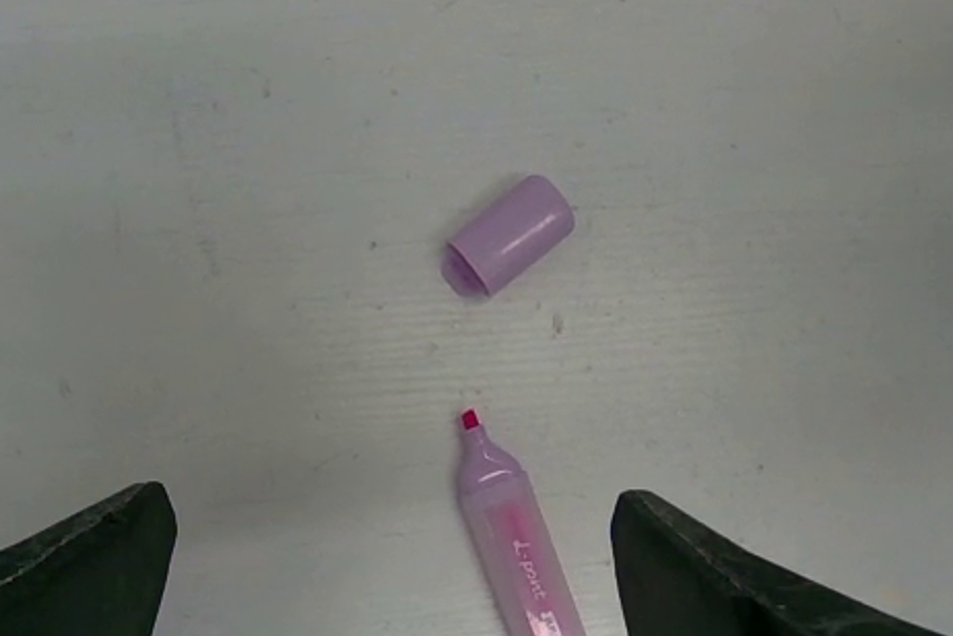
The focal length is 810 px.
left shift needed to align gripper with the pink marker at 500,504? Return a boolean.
false
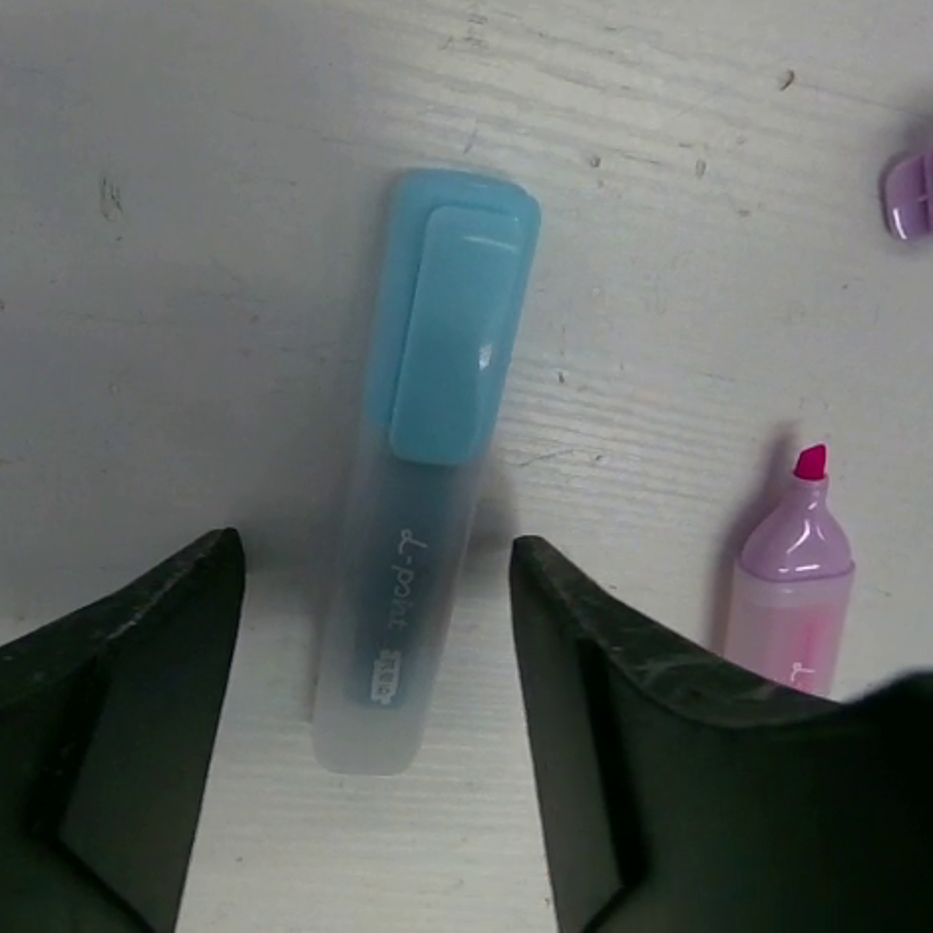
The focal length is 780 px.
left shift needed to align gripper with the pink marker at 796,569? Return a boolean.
false
